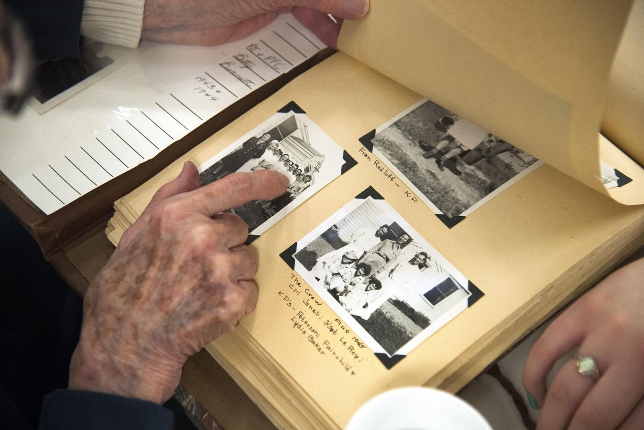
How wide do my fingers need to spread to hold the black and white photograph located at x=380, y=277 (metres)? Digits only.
0.078
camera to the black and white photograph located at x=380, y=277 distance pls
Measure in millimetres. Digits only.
544
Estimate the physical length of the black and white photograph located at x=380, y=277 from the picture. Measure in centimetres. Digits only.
11.0
